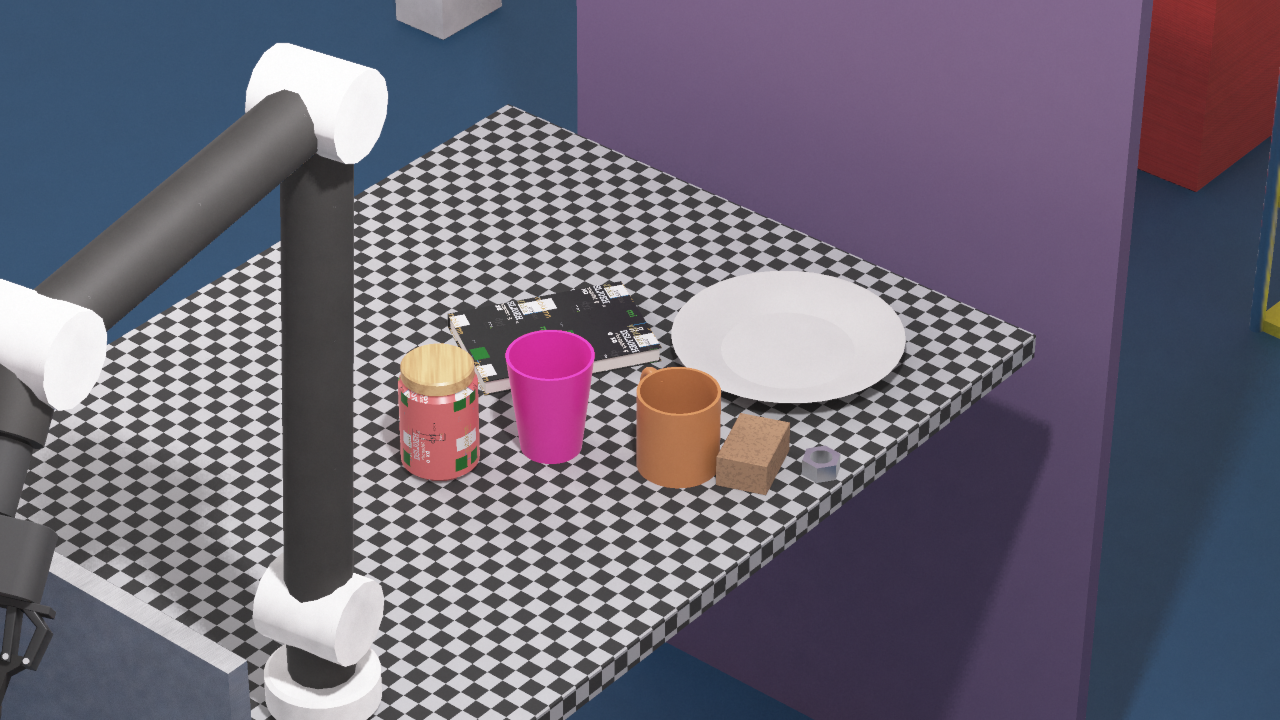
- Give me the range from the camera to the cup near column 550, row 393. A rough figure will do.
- Looks like 11 feet.
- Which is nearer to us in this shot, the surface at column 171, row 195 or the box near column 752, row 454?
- The surface at column 171, row 195 is the nearer one.
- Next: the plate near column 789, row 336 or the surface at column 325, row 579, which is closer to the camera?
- It looks like the surface at column 325, row 579 is nearer.
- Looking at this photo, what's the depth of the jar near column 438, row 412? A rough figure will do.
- The depth is 11 feet.
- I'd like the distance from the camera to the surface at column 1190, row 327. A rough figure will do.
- It's about 16 feet away.
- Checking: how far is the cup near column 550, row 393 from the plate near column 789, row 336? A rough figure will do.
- Looks like 1 foot.
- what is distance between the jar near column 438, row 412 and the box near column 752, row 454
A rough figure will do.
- ~1 foot
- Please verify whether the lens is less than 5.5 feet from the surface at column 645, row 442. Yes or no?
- No.
